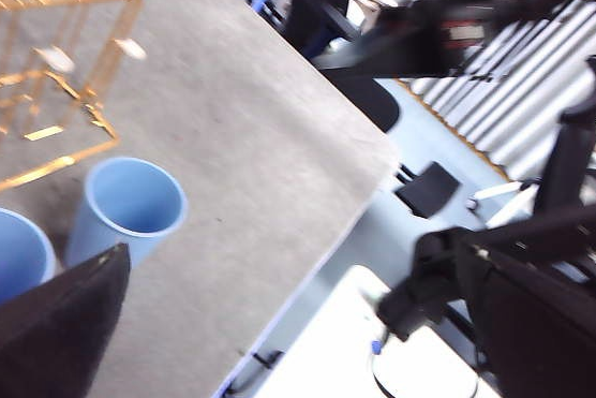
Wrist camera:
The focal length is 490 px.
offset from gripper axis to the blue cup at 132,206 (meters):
left 0.152 / down 0.132
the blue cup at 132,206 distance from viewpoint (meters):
0.459
